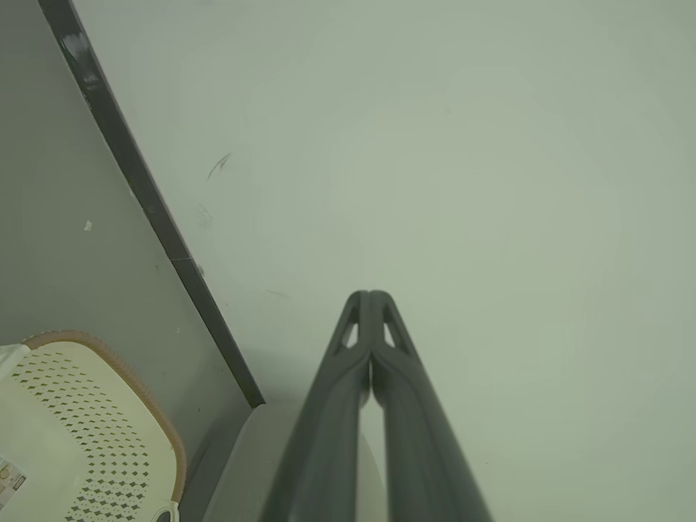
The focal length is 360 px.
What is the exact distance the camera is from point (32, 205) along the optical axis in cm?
44.9

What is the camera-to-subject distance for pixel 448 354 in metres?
0.695

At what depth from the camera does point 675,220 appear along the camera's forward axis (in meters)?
0.462

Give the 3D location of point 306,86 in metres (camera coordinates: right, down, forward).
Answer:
(-0.055, -0.233, 0.468)

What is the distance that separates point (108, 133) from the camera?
1.797ft

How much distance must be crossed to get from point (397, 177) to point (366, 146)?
0.065 meters

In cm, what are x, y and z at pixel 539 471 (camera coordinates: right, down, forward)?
(48.4, 53.7, 86.0)

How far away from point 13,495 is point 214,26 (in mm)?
603

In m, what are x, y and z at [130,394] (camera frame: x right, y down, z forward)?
(-0.243, 0.150, 0.412)

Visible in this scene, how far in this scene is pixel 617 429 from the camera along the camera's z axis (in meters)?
0.718

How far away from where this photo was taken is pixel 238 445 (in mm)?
642

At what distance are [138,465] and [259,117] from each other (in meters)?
0.487

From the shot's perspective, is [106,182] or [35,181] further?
[106,182]

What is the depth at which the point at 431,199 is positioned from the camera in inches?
20.64

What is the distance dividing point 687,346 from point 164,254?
3.129ft

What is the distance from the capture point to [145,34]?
466 millimetres

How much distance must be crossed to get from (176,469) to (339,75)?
1.796ft

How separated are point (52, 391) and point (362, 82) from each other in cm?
52.0

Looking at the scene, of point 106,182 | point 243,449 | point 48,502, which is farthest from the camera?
point 243,449

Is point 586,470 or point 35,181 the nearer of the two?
point 35,181

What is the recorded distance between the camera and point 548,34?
0.383 m

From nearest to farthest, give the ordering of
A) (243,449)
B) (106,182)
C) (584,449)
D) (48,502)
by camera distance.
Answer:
(48,502)
(106,182)
(243,449)
(584,449)
